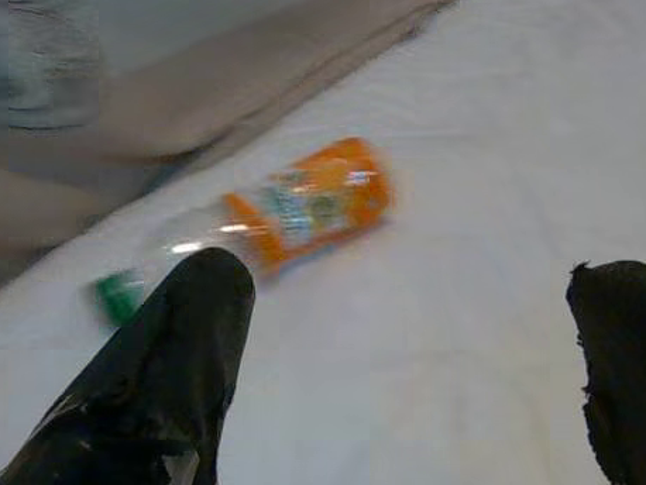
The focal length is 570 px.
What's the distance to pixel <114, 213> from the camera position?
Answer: ~42.6 cm
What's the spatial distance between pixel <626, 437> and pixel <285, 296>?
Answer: ~25.9 cm
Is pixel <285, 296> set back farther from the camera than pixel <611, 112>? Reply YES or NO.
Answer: NO
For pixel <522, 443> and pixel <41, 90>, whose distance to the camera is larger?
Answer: Pixel <41, 90>
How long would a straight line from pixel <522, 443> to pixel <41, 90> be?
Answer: ~33.1 cm
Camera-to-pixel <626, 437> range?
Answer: ~8.1 cm
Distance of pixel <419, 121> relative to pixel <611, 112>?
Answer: ~15.9 cm
